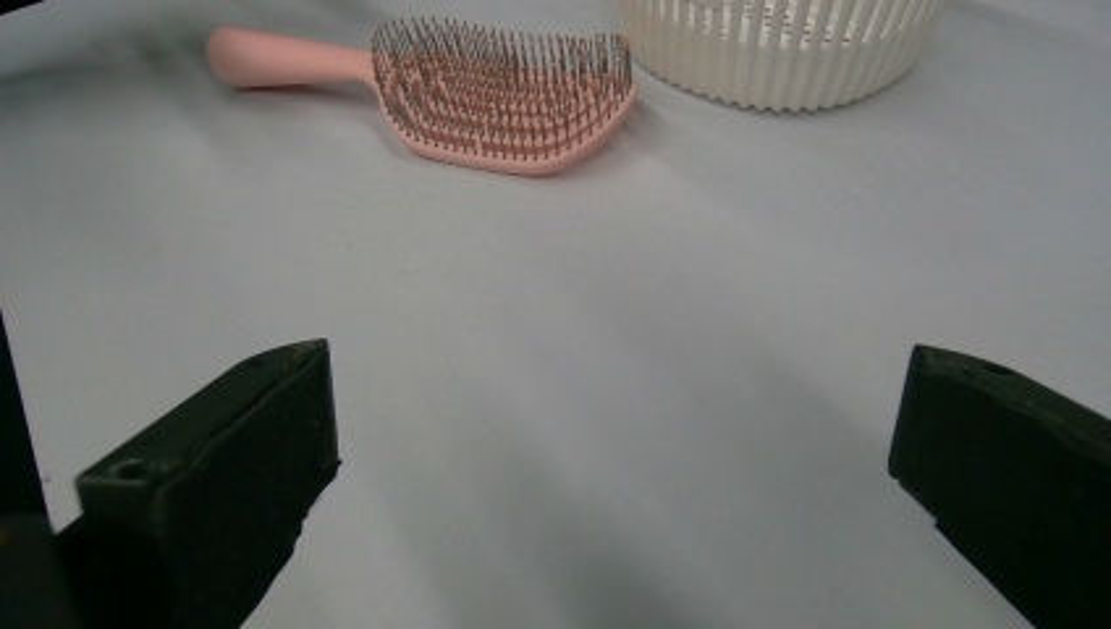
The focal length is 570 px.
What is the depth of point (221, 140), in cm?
28.1
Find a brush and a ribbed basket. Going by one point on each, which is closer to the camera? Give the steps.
Brush: at (507, 100), depth ~ 25.6 cm
Ribbed basket: at (797, 56), depth ~ 22.3 cm
Compare the depths: 22.3 < 25.6
Closer: ribbed basket
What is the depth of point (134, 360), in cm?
20.4
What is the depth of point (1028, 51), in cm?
25.7
